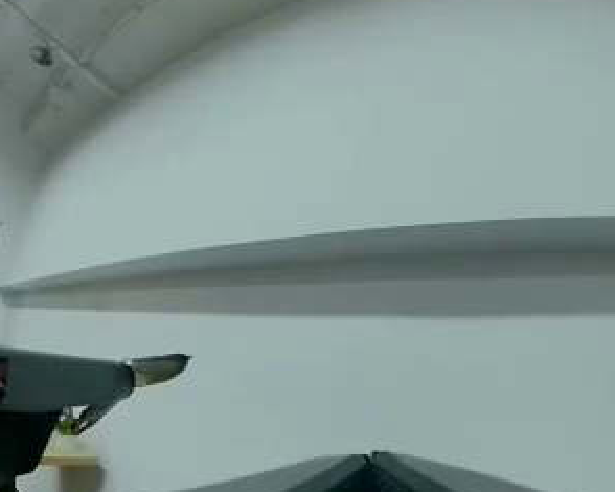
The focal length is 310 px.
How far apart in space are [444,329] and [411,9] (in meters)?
1.163

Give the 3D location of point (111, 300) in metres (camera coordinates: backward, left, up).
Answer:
(-1.372, 0.908, -0.223)

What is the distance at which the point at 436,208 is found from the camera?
603 mm

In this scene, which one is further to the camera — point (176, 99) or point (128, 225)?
point (176, 99)

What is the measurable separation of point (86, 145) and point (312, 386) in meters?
2.678

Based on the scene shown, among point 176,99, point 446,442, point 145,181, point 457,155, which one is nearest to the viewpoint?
point 446,442

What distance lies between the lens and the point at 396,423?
0.587 metres

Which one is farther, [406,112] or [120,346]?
[120,346]

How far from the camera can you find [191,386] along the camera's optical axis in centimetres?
91.6

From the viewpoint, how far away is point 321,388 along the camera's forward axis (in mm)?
711

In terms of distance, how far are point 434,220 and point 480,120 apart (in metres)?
0.293

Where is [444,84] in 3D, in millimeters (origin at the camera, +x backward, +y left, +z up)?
(-761, -345, 440)

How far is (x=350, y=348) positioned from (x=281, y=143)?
623 millimetres

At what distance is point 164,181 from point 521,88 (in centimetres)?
122.8

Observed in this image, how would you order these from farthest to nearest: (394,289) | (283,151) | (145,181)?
(145,181) > (283,151) > (394,289)

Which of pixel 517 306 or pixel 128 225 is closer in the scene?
pixel 517 306

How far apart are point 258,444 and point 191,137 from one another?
3.811 ft

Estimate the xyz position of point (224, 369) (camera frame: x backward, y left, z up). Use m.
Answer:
(-0.878, 0.250, -0.351)

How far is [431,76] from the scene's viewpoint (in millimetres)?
799

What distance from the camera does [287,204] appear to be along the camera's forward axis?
81.3 cm

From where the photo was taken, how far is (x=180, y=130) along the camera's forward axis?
138.7 centimetres

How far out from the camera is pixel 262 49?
142.1cm

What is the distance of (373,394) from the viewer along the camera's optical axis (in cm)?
64.2
